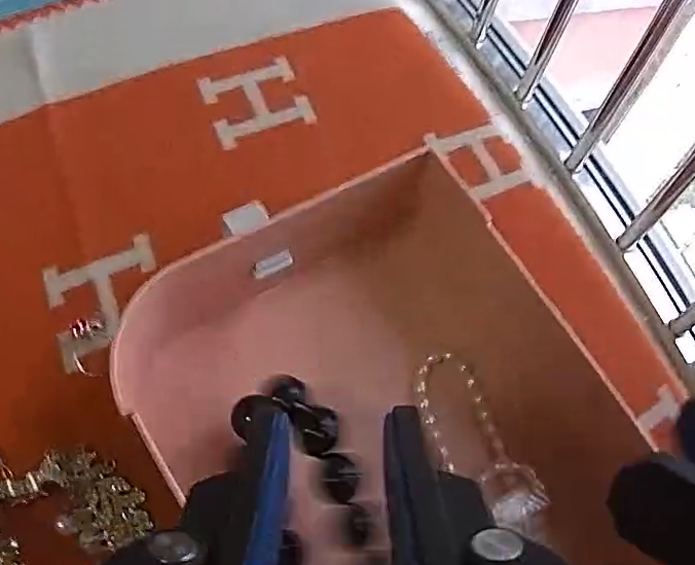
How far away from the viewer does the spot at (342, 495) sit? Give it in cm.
20.2 cm.
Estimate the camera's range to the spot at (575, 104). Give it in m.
0.869 m.
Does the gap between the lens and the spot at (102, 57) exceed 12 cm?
Yes.
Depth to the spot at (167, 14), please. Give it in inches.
11.6 in.
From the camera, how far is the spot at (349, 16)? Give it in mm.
308 mm.
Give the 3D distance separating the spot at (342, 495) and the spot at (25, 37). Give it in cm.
26.7 cm.
